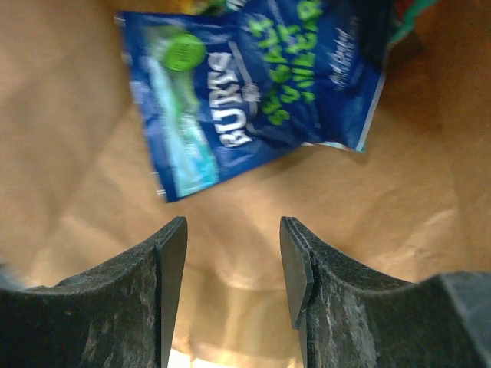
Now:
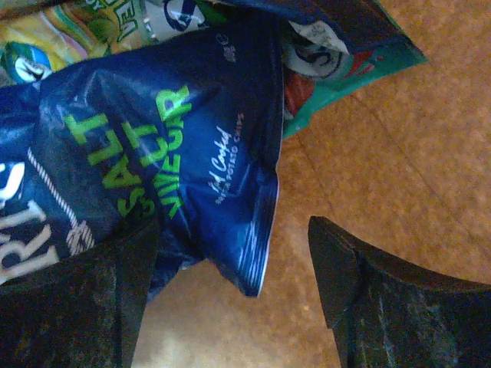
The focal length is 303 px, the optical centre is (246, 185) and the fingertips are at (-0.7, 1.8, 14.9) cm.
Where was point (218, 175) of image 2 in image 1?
[336, 66]
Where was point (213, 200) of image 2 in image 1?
[333, 89]
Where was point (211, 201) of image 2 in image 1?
[331, 90]
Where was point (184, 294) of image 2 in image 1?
[308, 165]
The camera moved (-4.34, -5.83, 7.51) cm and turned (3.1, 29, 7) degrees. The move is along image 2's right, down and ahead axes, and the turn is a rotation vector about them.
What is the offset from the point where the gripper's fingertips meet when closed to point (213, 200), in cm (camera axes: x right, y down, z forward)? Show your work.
Match in image 1: (333, 89)
Lens distortion: small
Without the rotation = (333, 89) rotated by (-3.1, -29, -7) degrees = (165, 107)
Disparity in y = 107 − 200 = -93 px
Pixels from centre = 107 − 185 = -78 px
Depth = (focal length × move down − pixels from centre × move ahead) ÷ disparity = (303 × (-5.83) − (-78) × 7.51) ÷ (-93) = (-1766.49 − (-585.78)) ÷ (-93) = -1180.71 ÷ (-93) = 12.7 cm
Right of the camera = (x − centre x) × depth ÷ focal length = (213 − 246) × 12.7 ÷ 303 = -1.4 cm
Down from the camera = (y − centre y) × depth ÷ focal length = (200 − 185) × 12.7 ÷ 303 = 0.6 cm
From the fingertips = (right, down, depth) − fingertips = (-1.4, 0.6, 12.7) − (-0.7, 1.8, 14.9) = (-0.7, -1.2, -2.2) cm
Between the fingers? no
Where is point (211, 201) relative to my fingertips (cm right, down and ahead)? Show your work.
Match in image 1: (331, 90)
Lens distortion: small
Without the rotation = (331, 90) rotated by (-3.1, -29, -7) degrees = (163, 108)
Disparity in y = 108 − 201 = -93 px
Pixels from centre = 108 − 185 = -77 px
Depth = (focal length × move down − pixels from centre × move ahead) ÷ disparity = (303 × (-5.83) − (-77) × 7.51) ÷ (-93) = (-1766.49 − (-578.27)) ÷ (-93) = -1188.22 ÷ (-93) = 12.8 cm
Right of the camera = (x − centre x) × depth ÷ focal length = (211 − 246) × 12.8 ÷ 303 = -1.5 cm
Down from the camera = (y − centre y) × depth ÷ focal length = (201 − 185) × 12.8 ÷ 303 = 0.7 cm
From the fingertips = (right, down, depth) − fingertips = (-1.5, 0.7, 12.8) − (-0.7, 1.8, 14.9) = (-0.8, -1.1, -2.1) cm
Between the fingers? no
